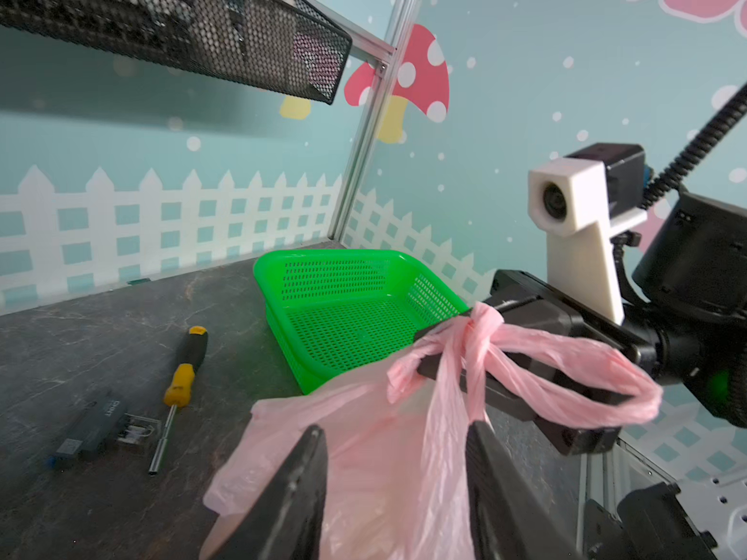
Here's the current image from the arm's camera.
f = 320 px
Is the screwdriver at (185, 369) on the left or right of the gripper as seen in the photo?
left
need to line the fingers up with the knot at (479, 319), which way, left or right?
right
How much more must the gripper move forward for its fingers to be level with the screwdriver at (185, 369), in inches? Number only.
10
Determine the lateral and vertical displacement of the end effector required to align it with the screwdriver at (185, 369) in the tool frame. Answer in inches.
left by 10, then down by 7
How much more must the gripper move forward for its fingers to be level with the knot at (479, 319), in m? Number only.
0.07
